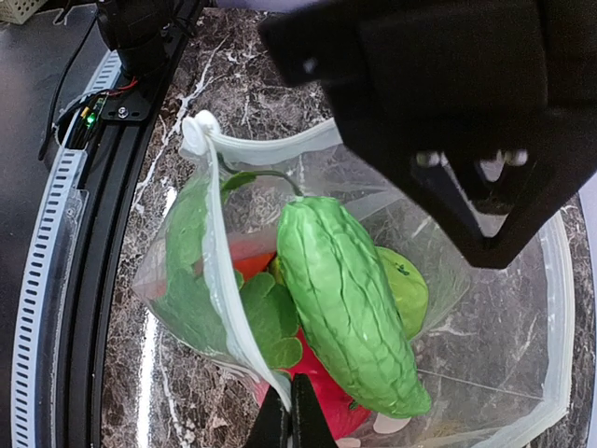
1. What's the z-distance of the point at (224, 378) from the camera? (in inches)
Roughly 11.1 inches.
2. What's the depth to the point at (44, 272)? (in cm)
It's roughly 28.6 centimeters from the lens.
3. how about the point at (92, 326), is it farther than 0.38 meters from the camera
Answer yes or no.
no
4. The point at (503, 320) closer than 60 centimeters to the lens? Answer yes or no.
yes
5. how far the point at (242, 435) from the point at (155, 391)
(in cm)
Estimated: 9.7 centimeters.
